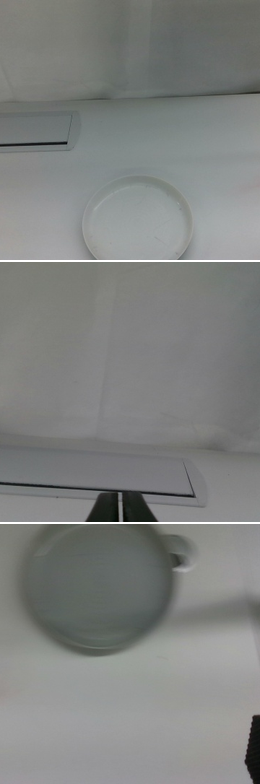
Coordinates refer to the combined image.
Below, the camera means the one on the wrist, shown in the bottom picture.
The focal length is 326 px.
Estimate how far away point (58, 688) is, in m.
0.368
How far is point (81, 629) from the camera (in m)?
0.387
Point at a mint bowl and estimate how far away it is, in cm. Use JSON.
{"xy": [97, 585], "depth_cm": 40.7}
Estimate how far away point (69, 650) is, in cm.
38.2
